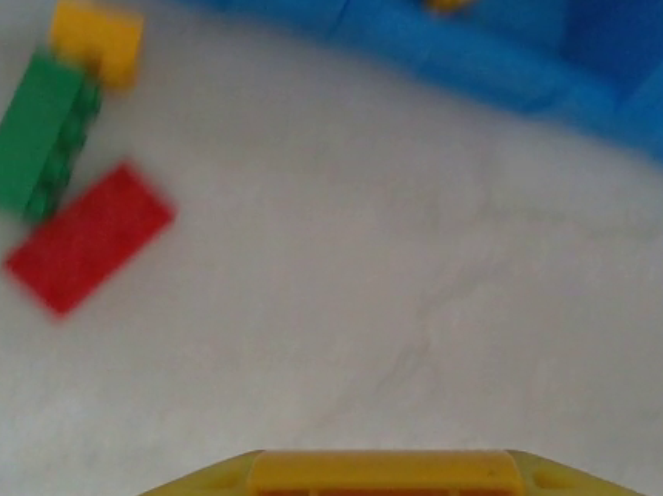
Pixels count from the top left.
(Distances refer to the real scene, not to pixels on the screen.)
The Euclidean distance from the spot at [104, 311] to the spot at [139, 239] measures 0.04 meters.
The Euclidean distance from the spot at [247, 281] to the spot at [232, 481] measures 0.20 meters.
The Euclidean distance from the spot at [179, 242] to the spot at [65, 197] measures 0.05 meters.
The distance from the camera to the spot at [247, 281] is 0.28 meters.
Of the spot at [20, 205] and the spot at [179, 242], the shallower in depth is the spot at [20, 205].
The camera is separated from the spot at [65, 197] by 0.26 meters.
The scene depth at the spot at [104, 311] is 0.27 meters.
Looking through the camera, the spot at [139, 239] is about 0.26 meters away.
